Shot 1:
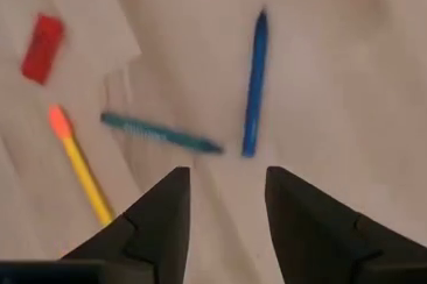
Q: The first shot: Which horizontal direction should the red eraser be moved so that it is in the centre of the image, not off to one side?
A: Right.
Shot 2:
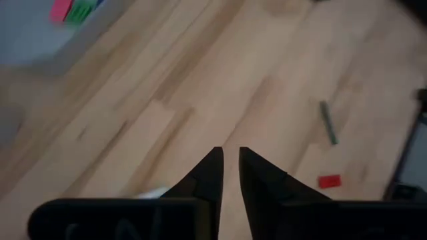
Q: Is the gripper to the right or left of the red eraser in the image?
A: Left.
